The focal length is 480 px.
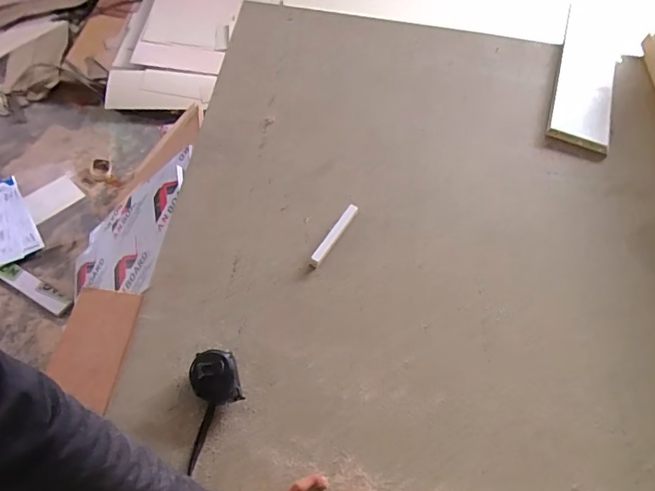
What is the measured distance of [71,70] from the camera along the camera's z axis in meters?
1.931

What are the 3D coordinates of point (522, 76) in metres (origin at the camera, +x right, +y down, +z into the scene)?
(0.391, -0.340, 0.984)

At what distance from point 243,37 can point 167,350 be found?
0.672 meters

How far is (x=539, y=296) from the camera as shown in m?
0.733

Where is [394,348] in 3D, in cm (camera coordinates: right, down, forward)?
(9.2, 14.3, 65.5)

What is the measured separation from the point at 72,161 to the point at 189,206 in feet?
4.176

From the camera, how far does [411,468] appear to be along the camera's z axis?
0.574 meters

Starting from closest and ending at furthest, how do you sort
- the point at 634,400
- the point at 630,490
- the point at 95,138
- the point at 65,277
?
the point at 630,490 < the point at 634,400 < the point at 65,277 < the point at 95,138

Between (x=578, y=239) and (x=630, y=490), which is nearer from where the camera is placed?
(x=630, y=490)

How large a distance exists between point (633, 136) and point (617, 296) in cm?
36.9

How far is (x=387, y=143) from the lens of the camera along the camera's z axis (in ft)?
2.974

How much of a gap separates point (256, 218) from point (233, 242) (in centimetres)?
5.9

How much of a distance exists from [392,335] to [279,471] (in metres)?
0.233

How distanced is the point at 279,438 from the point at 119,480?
0.752 ft

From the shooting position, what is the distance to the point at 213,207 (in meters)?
0.749

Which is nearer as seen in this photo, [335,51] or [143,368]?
[143,368]

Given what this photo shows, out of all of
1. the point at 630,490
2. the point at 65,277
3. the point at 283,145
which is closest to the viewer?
the point at 630,490

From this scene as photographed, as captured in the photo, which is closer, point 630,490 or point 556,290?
point 630,490

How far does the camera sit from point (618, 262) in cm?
77.0

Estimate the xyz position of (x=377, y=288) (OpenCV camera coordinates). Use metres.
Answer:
(0.074, 0.064, 0.705)

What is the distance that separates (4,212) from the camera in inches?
60.73

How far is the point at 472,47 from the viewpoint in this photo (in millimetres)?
1034

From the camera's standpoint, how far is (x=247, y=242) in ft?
2.378
